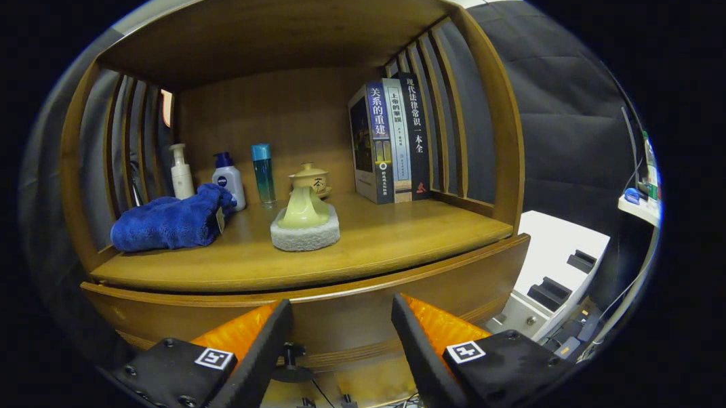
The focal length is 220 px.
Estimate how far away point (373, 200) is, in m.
0.40
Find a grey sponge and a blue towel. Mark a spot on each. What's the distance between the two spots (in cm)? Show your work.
Grey sponge: at (291, 239), depth: about 21.4 cm
Blue towel: at (171, 223), depth: about 21.2 cm
Offset in the image plane: about 15.6 cm
Depth offset = 21.4 - 21.2 = 0.2 cm
Distance = sqrt(offset in the image plane^2 + depth offset^2) = sqrt(15.6^2 + 0.2^2) = 15.6 cm
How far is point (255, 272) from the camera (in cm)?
17.9
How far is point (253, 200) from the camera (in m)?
0.50
